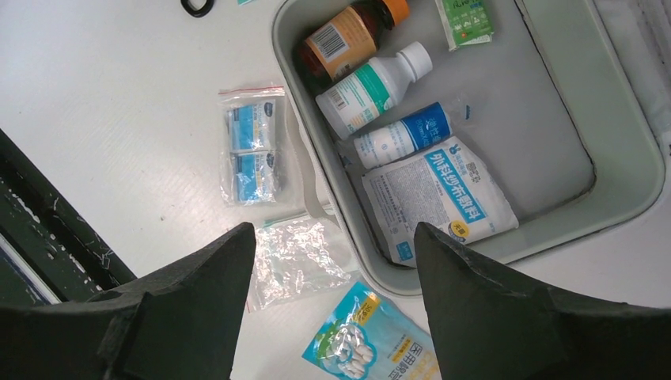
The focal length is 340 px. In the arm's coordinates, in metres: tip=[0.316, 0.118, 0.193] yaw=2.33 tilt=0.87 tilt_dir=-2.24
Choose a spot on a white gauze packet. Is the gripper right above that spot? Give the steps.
White gauze packet: pixel (437, 189)
Spot straight below the gripper: (366, 202)
Error right in the picture ≈ 0.063 m
Error up in the picture ≈ 0.014 m
Picture right, in the arm's axes = (cos(yaw), sin(yaw)) = (cos(2.33), sin(2.33)) = (-0.688, 0.725)
Picture up, in the arm's axes = (-sin(yaw), cos(yaw)) = (-0.725, -0.688)
Move = error right × picture right + error up × picture up = 0.063 × (-0.688, 0.725) + 0.014 × (-0.725, -0.688) = (-0.053, 0.036) m
New position = tip + move = (0.316, 0.118) + (-0.053, 0.036) = (0.263, 0.154) m
Length of the move = √((-0.053)² + 0.036²) = 0.064 m
Lined up (within 0.02 m)? 0.064 ≥ 0.02, so no
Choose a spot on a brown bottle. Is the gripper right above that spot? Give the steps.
Brown bottle: pixel (343, 43)
Spot straight below the gripper: (366, 202)
Error right in the picture ≈ -0.016 m
Error up in the picture ≈ 0.135 m
Picture right, in the arm's axes = (cos(yaw), sin(yaw)) = (cos(2.33), sin(2.33)) = (-0.688, 0.725)
Picture up, in the arm's axes = (-sin(yaw), cos(yaw)) = (-0.725, -0.688)
Move = error right × picture right + error up × picture up = -0.016 × (-0.688, 0.725) + 0.135 × (-0.725, -0.688) = (-0.087, -0.104) m
New position = tip + move = (0.316, 0.118) + (-0.087, -0.104) = (0.229, 0.014) m
Length of the move = √((-0.087)² + (-0.104)²) = 0.136 m
Lined up (within 0.02 m)? 0.136 ≥ 0.02, so no
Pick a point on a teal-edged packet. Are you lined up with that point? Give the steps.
Teal-edged packet: pixel (369, 344)
Spot straight below the gripper: (366, 202)
Error right in the picture ≈ 0.002 m
Error up in the picture ≈ -0.136 m
Picture right, in the arm's axes = (cos(yaw), sin(yaw)) = (cos(2.33), sin(2.33)) = (-0.688, 0.725)
Picture up, in the arm's axes = (-sin(yaw), cos(yaw)) = (-0.725, -0.688)
Move = error right × picture right + error up × picture up = 0.002 × (-0.688, 0.725) + (-0.136) × (-0.725, -0.688) = (0.097, 0.095) m
New position = tip + move = (0.316, 0.118) + (0.097, 0.095) = (0.413, 0.213) m
Length of the move = √(0.097² + 0.095²) = 0.136 m
Lined up (within 0.02 m)? 0.136 ≥ 0.02, so no
